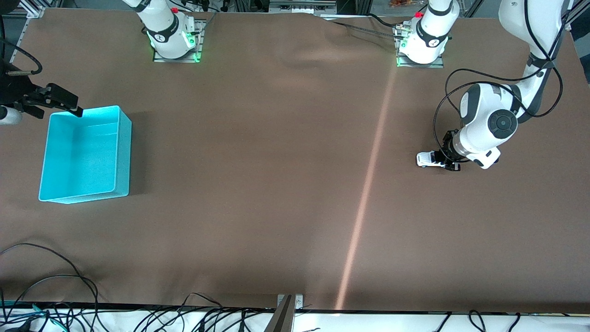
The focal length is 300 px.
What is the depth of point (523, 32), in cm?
65.7
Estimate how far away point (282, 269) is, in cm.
99.2
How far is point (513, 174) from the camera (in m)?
1.097
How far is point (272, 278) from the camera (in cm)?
98.2
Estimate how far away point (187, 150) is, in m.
1.124
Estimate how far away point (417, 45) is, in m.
1.189
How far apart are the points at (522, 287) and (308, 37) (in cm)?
119.5
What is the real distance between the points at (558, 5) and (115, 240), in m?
1.347
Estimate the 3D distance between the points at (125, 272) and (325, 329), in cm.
67.4
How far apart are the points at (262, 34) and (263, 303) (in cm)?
104.7
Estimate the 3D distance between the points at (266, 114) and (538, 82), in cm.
83.1
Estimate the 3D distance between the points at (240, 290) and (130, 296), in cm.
35.4
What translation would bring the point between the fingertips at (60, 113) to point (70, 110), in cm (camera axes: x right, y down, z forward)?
4.7, -0.1, -3.2
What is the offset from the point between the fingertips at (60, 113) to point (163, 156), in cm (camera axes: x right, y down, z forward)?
4.2, 8.2, 43.6
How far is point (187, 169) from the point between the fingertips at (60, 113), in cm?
45.9
